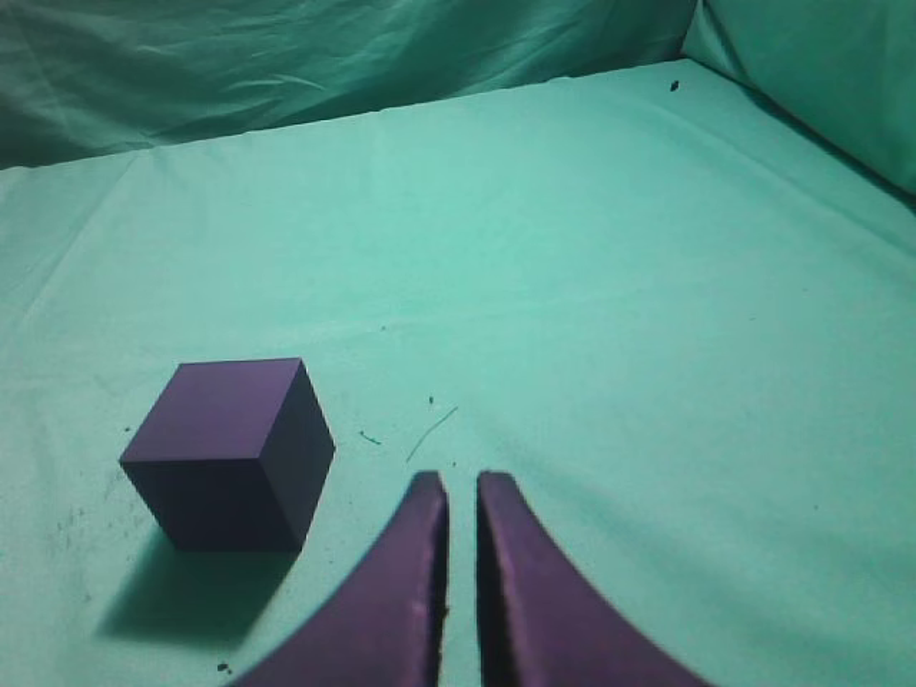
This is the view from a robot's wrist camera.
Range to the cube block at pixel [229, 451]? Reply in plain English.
Relative to the camera, the cube block at pixel [229, 451] sits at a depth of 24.6 centimeters.
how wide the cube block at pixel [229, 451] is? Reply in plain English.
From the image, the width of the cube block at pixel [229, 451] is estimated at 8.7 centimeters.
